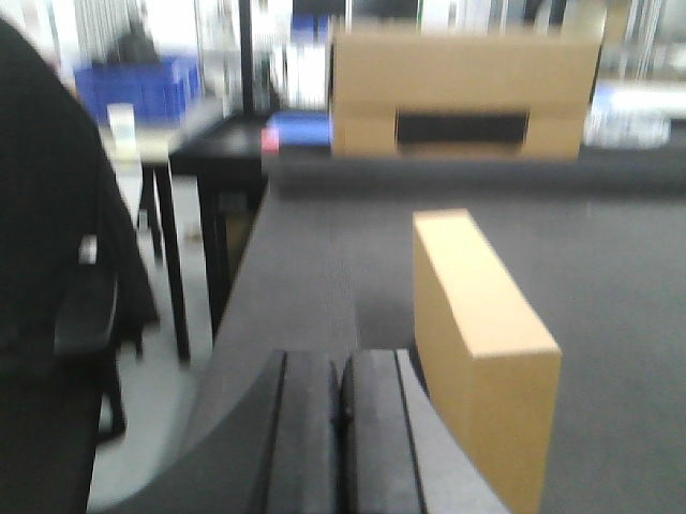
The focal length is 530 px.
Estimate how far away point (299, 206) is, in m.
0.973
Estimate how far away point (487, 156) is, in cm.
102.2
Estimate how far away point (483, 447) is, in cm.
34.7
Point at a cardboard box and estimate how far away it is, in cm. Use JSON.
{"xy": [393, 74], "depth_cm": 96.4}
